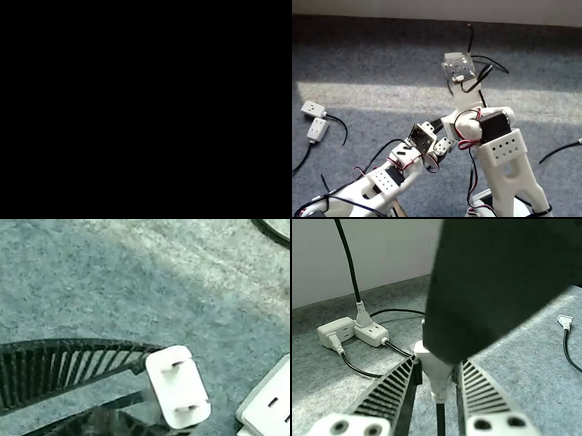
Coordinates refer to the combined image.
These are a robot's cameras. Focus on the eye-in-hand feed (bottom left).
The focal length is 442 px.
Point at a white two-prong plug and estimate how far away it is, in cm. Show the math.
Pixel: (178, 387)
Opposite edges: (164, 348), (191, 425)
Apparent size = √((191 − 164)² + (425 − 348)²) = 82 px
Actual size ≈ 2.6 cm
Distance = focal length × actual size ÷ apparent size = 442 × 2.6 ÷ 82 = 14.0 cm
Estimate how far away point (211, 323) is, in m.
0.257
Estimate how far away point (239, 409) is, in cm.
24.7
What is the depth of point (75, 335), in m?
0.258
